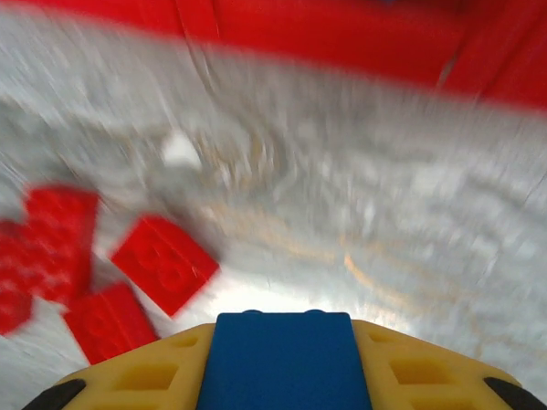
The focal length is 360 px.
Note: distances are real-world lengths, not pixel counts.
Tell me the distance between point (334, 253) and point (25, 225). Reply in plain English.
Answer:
Point (334, 253) and point (25, 225) are 16.9 centimetres apart.
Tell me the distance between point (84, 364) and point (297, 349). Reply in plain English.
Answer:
Point (84, 364) and point (297, 349) are 21.3 centimetres apart.
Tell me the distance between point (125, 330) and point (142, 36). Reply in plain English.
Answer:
Point (125, 330) and point (142, 36) are 15.6 centimetres apart.
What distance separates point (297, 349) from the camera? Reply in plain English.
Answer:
The range from the camera to point (297, 349) is 7.7 centimetres.
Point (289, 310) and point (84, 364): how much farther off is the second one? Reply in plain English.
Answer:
From the viewpoint, point (84, 364) is farther than point (289, 310) by approximately 3.1 centimetres.
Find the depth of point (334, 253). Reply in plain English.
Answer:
Relative to the camera, point (334, 253) sits at a depth of 18.9 centimetres.
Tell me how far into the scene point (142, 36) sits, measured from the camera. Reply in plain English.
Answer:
The distance from the camera to point (142, 36) is 18.3 centimetres.
